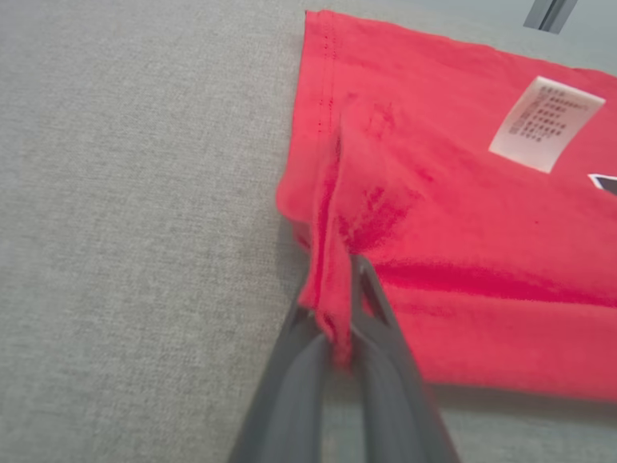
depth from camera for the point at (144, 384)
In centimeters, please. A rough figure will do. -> 11 cm.
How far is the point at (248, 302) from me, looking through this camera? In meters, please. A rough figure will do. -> 0.13 m.
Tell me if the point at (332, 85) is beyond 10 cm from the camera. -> Yes.
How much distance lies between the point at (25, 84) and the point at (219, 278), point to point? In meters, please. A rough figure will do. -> 0.15 m.
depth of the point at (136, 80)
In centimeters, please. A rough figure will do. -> 20 cm.
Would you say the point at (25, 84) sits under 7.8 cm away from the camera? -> No.
